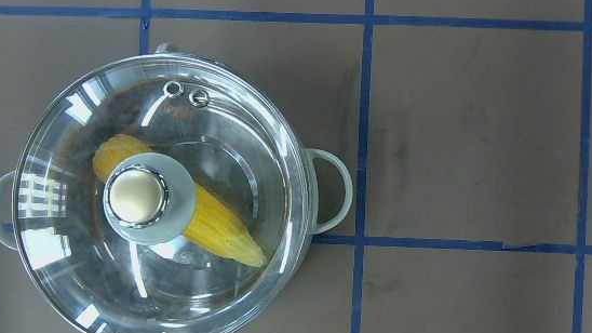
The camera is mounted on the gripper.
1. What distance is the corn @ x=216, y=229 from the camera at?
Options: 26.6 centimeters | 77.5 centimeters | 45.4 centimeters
45.4 centimeters
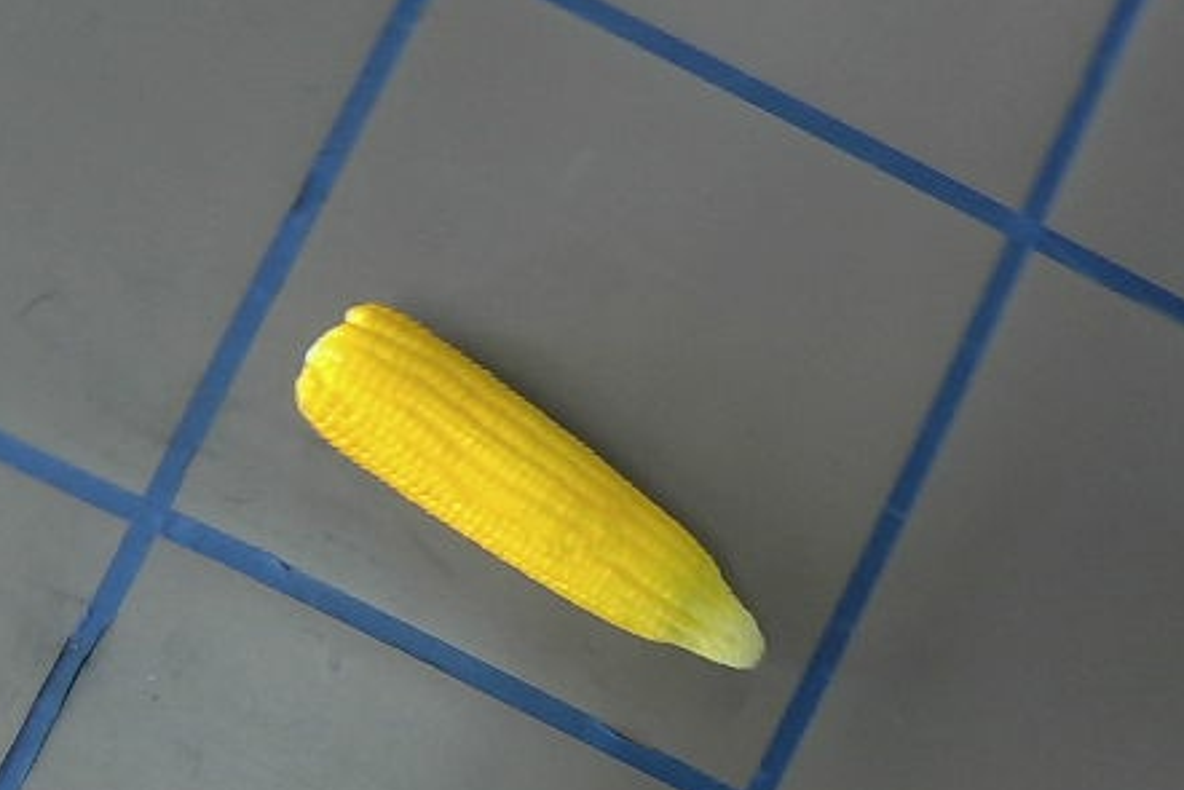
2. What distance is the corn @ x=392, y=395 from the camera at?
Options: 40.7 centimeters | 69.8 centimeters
40.7 centimeters
